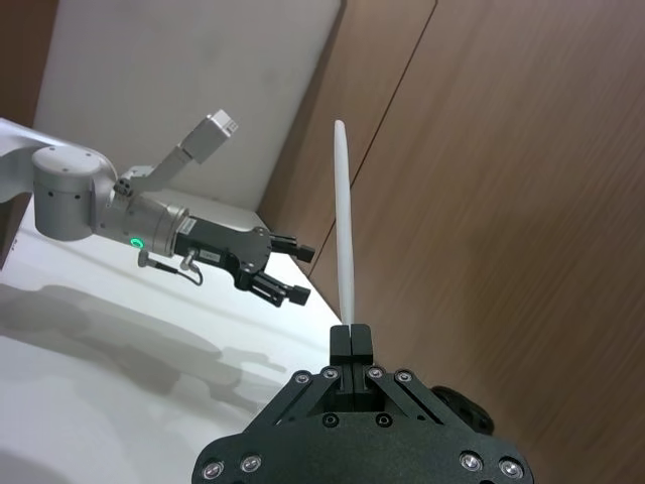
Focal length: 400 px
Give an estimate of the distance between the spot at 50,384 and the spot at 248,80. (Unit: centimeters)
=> Around 79 cm.
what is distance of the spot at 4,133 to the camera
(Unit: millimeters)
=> Depth: 377 mm.
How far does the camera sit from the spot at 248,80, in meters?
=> Around 0.95 m.
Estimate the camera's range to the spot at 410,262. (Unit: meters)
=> About 0.63 m from the camera.
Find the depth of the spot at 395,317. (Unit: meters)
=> Approximately 0.63 m.
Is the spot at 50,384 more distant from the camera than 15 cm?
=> Yes
